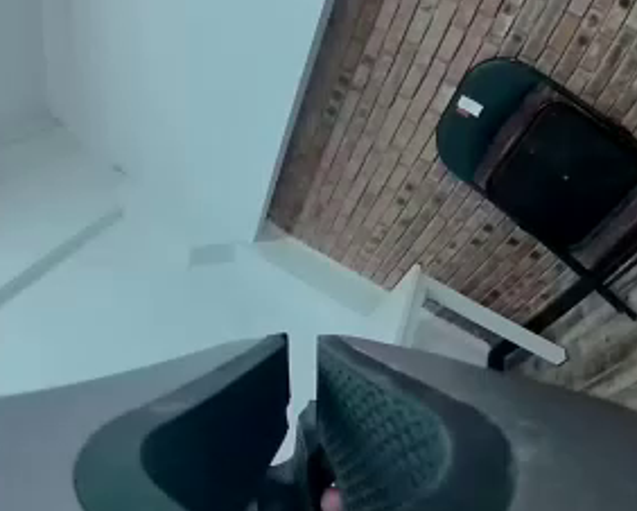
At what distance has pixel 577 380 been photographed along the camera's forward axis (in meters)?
1.12

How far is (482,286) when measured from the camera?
1.46 meters

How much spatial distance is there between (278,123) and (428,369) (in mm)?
1202

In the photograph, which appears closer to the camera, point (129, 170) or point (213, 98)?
point (213, 98)

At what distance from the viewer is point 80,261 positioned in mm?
1376

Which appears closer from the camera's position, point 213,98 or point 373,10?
point 373,10

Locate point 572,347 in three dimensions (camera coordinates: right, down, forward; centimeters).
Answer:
(100.2, 41.0, 122.6)

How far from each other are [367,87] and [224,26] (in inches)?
22.08

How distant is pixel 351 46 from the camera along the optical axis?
101.1cm

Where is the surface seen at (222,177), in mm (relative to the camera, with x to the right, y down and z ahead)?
(-433, -339, 1464)

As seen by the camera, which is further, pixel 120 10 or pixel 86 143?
pixel 86 143

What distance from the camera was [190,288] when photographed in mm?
1479

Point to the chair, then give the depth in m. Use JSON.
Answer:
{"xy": [563, 163], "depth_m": 0.878}

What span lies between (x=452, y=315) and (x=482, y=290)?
0.22 meters

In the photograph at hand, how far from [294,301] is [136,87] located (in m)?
1.25

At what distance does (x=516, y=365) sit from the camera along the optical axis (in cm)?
154.6

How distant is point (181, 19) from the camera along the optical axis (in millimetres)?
1023

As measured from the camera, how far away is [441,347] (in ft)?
5.35
